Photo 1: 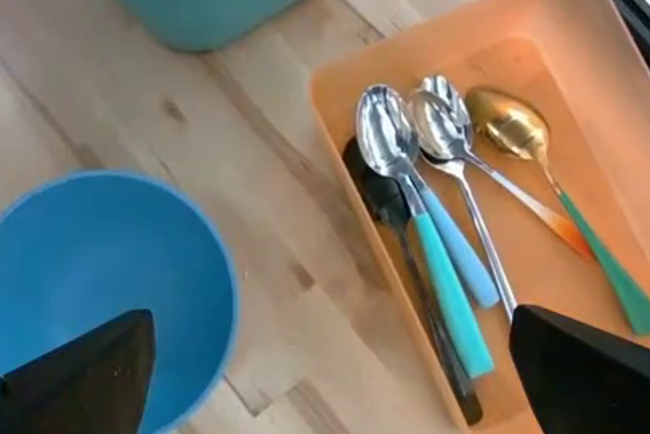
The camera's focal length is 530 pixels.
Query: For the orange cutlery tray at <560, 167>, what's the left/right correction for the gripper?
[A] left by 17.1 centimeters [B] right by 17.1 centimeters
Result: B
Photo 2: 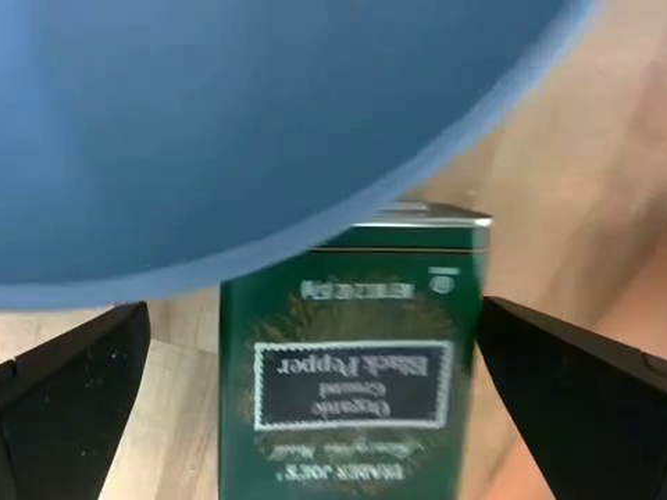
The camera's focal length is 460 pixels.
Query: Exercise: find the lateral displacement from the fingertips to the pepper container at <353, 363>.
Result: Right by 0.6 centimeters
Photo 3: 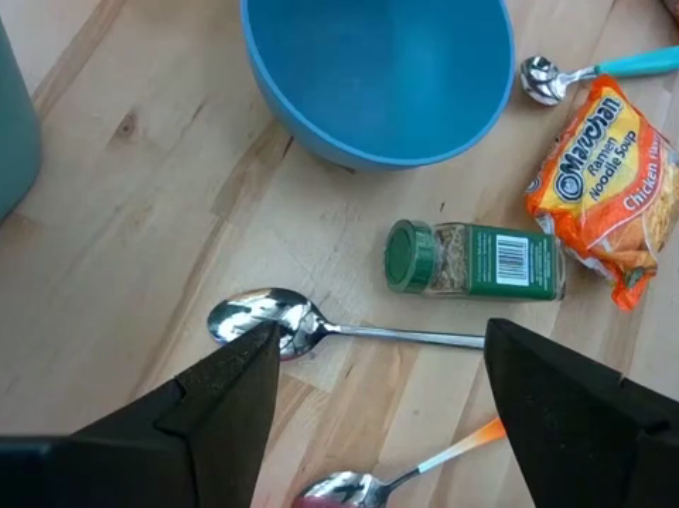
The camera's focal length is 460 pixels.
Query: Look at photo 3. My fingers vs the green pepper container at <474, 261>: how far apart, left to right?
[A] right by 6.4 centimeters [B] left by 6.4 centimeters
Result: A
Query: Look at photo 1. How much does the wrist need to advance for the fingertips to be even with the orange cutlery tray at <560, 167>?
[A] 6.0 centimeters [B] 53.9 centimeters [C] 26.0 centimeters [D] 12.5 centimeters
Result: C
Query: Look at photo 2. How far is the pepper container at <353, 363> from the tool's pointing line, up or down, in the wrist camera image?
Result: Down by 0.4 centimeters
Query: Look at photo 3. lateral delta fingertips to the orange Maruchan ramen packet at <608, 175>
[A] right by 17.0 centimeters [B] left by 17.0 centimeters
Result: A
